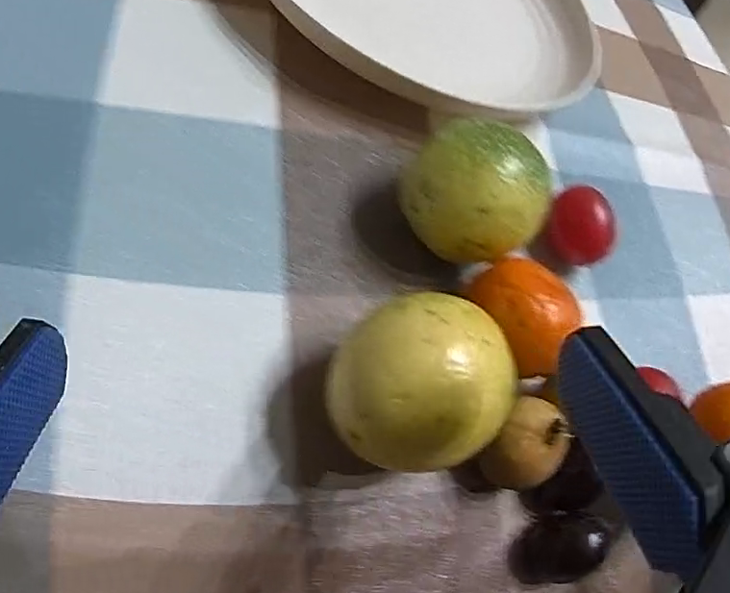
Input: Could you tell me how far apart the spot at pixel (425, 458) and the spot at pixel (26, 573) really are? Give it in centimetres.
Output: 13.2 cm
Input: Checking: how far is the spot at pixel (566, 0) from my camera right now? Give it in centimetres.
Output: 36.4 cm
Input: What's the as-the-crow-flies distance from the spot at pixel (370, 302) to the spot at pixel (566, 0)? Give it in centimetres.
Output: 27.8 cm
Input: Checking: how far is the spot at pixel (26, 573) from my camera right now? Give it in centimetres.
Output: 15.3 cm
Input: In terms of distance from the camera, by what margin does the spot at pixel (91, 414) exceed the spot at pixel (717, 483)? Give it in centimetres.
Output: 10.0 cm
Input: how far the spot at pixel (717, 483) from the spot at pixel (91, 414)
Give it in centimetres.
Output: 17.8 cm
